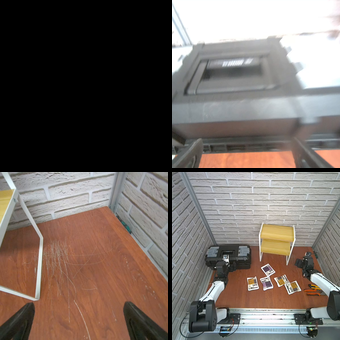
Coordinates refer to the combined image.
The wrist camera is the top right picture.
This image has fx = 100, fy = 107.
The vertical component of the black toolbox @ (231, 115)'s offset from the gripper axis, in the wrist image, is 8mm up.
Measured against the claw, the black toolbox @ (231, 115) lies left.
